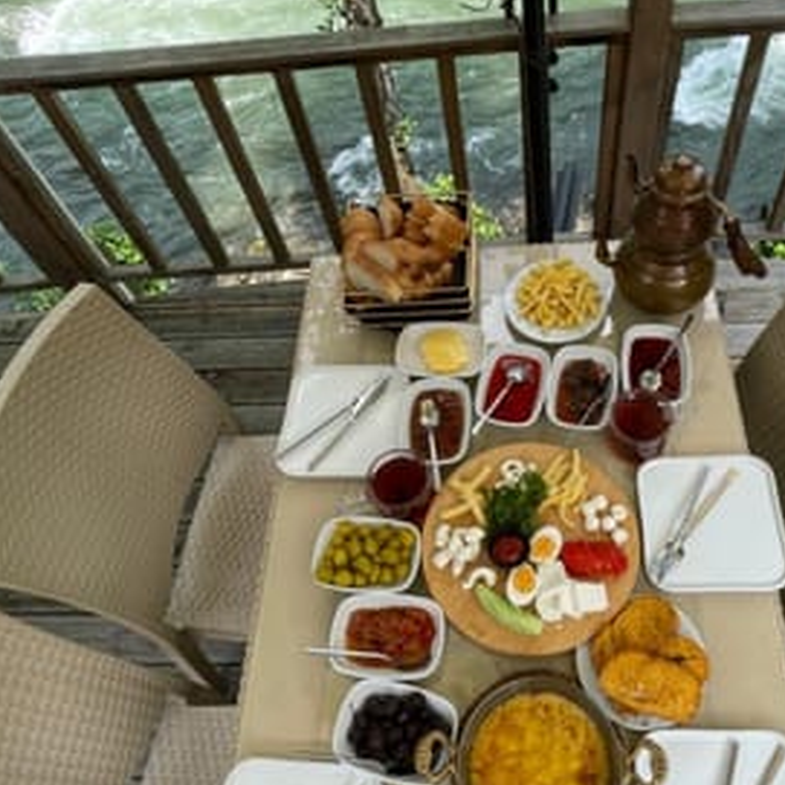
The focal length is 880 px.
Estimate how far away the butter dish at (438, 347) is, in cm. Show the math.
Edges: (394, 351), (483, 351)
Real size across the view ≈ 18.8 cm
Size in pixels = 483 − 394 = 89 px
Depth = focal length × real size ÷ size in pixels = 880 × 18.8 ÷ 89 = 185.9 cm
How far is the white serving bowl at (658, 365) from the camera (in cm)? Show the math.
Edges: (676, 324), (676, 409)
Real size across the view ≈ 17.6 cm
Size in pixels = 409 − 324 = 85 px
Depth = focal length × real size ÷ size in pixels = 880 × 17.6 ÷ 85 = 182.2 cm
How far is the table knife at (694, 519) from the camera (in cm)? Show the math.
Edges: (732, 466), (654, 584)
Real size across the view ≈ 25.1 cm
Size in pixels = √((732 − 654)² + (584 − 466)²) = 141 px
Depth = focal length × real size ÷ size in pixels = 880 × 25.1 ÷ 141 = 156.7 cm
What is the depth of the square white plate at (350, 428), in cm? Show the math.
Edges: (283, 419), (405, 419)
Real size across the view ≈ 24.7 cm
Size in pixels = 405 − 283 = 122 px
Depth = focal length × real size ÷ size in pixels = 880 × 24.7 ÷ 122 = 178.2 cm
